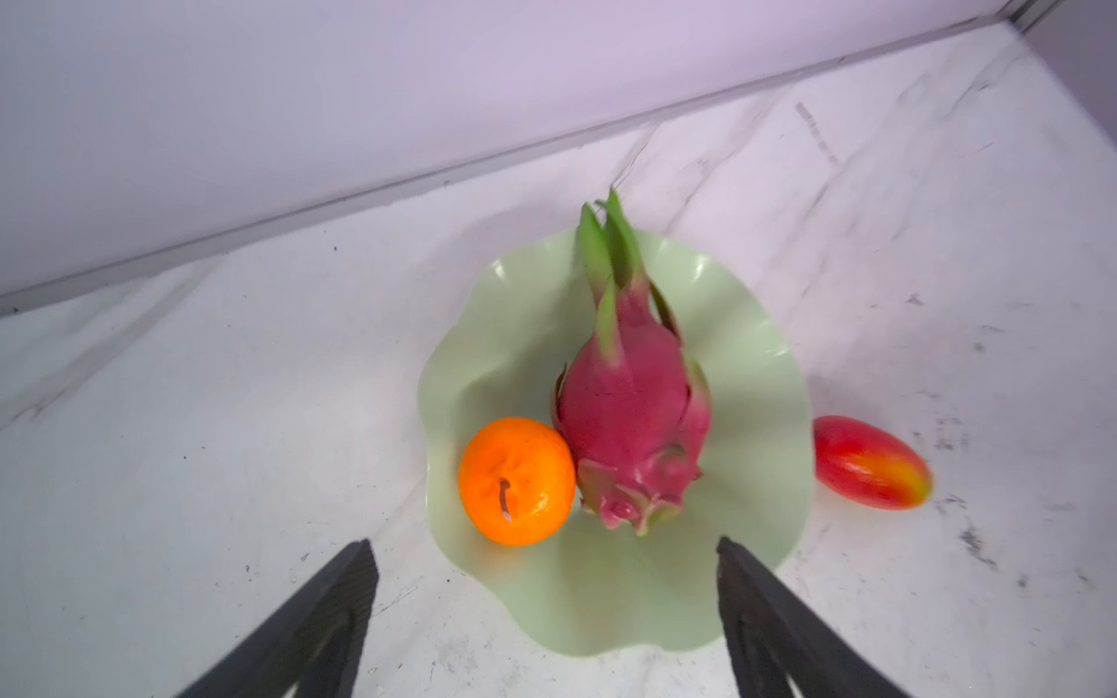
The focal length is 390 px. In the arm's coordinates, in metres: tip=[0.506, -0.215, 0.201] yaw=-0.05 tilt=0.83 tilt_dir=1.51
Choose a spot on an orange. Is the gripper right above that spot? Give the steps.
Orange: at (516, 481)
Going straight down, the gripper lands at: (544, 535)
Error right in the picture ≈ -0.013 m
Error up in the picture ≈ 0.023 m
Picture right, in the arm's axes = (cos(yaw), sin(yaw)) = (cos(-0.05), sin(-0.05)) = (0.999, -0.050)
Picture up, in the arm's axes = (-sin(yaw), cos(yaw)) = (0.050, 0.999)
Move = error right · picture right + error up · picture up = -0.013 · (0.999, -0.050) + 0.023 · (0.050, 0.999) = (-0.012, 0.024) m
Target = tip + move = (0.506, -0.215) + (-0.012, 0.024) = (0.494, -0.191) m
Distance to move = √((-0.012)² + 0.024²) = 0.027 m
Lined up (within 0.02 m)? 0.027 ≥ 0.02, so no
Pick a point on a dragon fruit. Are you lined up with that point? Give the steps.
Dragon fruit: at (629, 417)
Going straight down, the gripper lands at: (544, 535)
Error right in the picture ≈ 0.042 m
Error up in the picture ≈ 0.051 m
Picture right, in the arm's axes = (cos(yaw), sin(yaw)) = (cos(-0.05), sin(-0.05)) = (0.999, -0.050)
Picture up, in the arm's axes = (-sin(yaw), cos(yaw)) = (0.050, 0.999)
Move = error right · picture right + error up · picture up = 0.042 · (0.999, -0.050) + 0.051 · (0.050, 0.999) = (0.045, 0.049) m
Target = tip + move = (0.506, -0.215) + (0.045, 0.049) = (0.551, -0.166) m
Distance to move = √(0.045² + 0.049²) = 0.067 m
Lined up (within 0.02 m)? 0.067 ≥ 0.02, so no
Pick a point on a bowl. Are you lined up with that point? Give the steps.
Bowl: at (761, 386)
Going straight down, the gripper lands at: (544, 535)
Error right in the picture ≈ 0.136 m
Error up in the picture ≈ 0.077 m
Picture right, in the arm's axes = (cos(yaw), sin(yaw)) = (cos(-0.05), sin(-0.05)) = (0.999, -0.050)
Picture up, in the arm's axes = (-sin(yaw), cos(yaw)) = (0.050, 0.999)
Move = error right · picture right + error up · picture up = 0.136 · (0.999, -0.050) + 0.077 · (0.050, 0.999) = (0.140, 0.070) m
Target = tip + move = (0.506, -0.215) + (0.140, 0.070) = (0.646, -0.145) m
Distance to move = √(0.140² + 0.070²) = 0.157 m
Lined up (within 0.02 m)? 0.157 ≥ 0.02, so no
